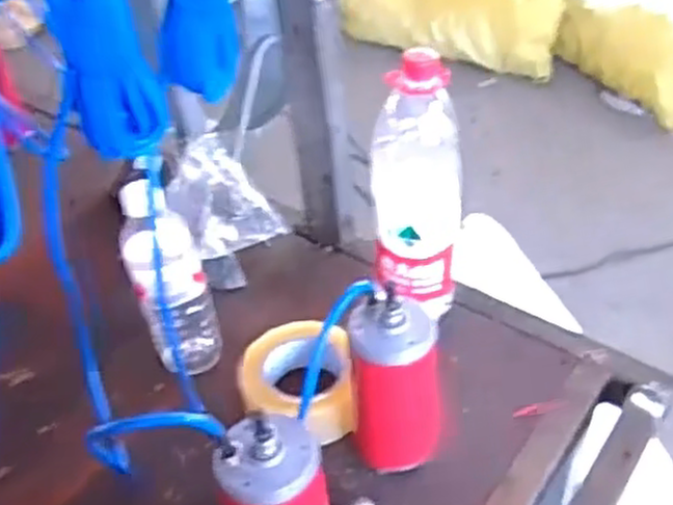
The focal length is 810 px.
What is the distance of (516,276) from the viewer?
1.263m

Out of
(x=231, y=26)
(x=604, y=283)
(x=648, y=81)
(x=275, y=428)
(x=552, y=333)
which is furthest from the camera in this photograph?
(x=648, y=81)

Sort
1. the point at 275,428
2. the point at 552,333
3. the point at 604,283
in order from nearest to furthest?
the point at 275,428, the point at 552,333, the point at 604,283

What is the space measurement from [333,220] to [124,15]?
474mm

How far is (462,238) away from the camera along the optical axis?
1270 mm

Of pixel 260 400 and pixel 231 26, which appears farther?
pixel 260 400

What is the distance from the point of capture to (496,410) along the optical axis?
82.9 centimetres

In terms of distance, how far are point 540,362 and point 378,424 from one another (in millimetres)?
224

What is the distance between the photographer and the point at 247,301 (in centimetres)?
95.3

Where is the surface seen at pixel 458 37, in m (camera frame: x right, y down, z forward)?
(0.402, -0.704, 2.629)

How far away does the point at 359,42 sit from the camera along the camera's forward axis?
2724mm

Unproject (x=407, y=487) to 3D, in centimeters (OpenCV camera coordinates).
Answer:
(6.8, 22.2, 76.1)

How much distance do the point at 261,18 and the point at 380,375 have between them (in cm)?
44.6

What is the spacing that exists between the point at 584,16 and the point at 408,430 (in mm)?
2201

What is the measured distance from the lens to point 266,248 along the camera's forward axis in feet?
3.345

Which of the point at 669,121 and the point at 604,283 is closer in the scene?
the point at 604,283

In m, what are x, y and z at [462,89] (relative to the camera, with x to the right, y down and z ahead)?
(0.443, -0.569, 2.804)

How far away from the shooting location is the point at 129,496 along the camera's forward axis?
0.794m

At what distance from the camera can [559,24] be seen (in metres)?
2.605

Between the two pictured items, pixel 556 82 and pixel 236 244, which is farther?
pixel 556 82

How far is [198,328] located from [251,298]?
0.120 m

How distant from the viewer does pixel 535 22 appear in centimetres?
259.3

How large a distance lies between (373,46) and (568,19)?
65.9cm
